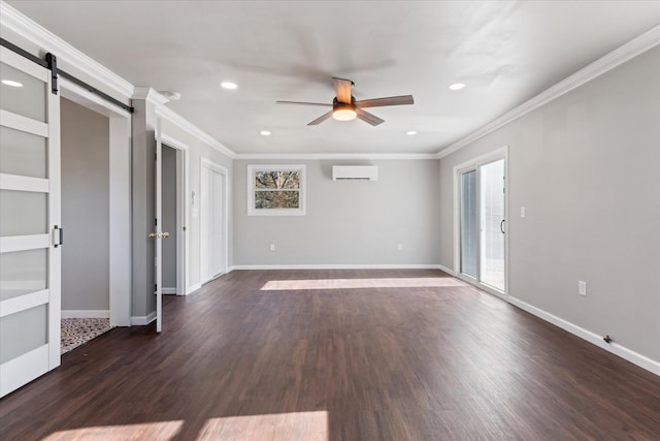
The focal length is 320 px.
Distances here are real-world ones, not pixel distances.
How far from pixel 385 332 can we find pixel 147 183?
9.47 feet

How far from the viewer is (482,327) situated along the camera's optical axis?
127 inches

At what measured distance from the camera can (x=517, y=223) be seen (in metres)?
3.99

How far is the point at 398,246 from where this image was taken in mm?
6762

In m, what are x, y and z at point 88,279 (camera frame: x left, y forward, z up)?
(2.66, 3.49, -0.65)

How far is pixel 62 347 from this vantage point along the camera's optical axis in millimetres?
2711

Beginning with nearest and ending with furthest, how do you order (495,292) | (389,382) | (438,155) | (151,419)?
(151,419) → (389,382) → (495,292) → (438,155)

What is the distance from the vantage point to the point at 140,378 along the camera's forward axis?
7.27 feet

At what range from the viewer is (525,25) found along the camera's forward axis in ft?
7.18

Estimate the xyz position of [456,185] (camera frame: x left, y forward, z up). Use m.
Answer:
(-2.36, 5.91, 0.65)

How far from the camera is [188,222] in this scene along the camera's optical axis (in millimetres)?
4637

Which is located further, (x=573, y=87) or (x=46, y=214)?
(x=573, y=87)

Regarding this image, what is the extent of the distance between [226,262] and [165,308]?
2.38 m

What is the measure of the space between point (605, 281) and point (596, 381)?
3.17 feet

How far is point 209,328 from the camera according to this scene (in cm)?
320

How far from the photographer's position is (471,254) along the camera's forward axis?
5.49m

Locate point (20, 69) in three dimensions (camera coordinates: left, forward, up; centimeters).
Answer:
(206, 210, 100)

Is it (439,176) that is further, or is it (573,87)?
(439,176)

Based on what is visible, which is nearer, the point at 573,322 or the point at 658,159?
the point at 658,159

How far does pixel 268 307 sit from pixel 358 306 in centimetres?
112

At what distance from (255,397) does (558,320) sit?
121 inches

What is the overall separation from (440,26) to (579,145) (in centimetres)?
188

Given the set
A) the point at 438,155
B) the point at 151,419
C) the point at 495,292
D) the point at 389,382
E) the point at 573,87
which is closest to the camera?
the point at 151,419
